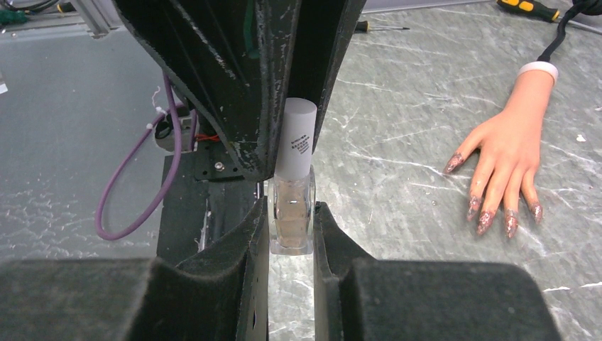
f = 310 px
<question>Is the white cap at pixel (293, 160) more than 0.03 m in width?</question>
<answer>no</answer>
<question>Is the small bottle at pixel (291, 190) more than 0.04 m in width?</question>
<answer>no</answer>
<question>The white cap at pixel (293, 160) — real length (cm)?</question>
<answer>~3 cm</answer>
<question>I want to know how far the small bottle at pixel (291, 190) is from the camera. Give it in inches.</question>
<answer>~5 in</answer>
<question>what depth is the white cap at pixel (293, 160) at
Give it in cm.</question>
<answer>~12 cm</answer>
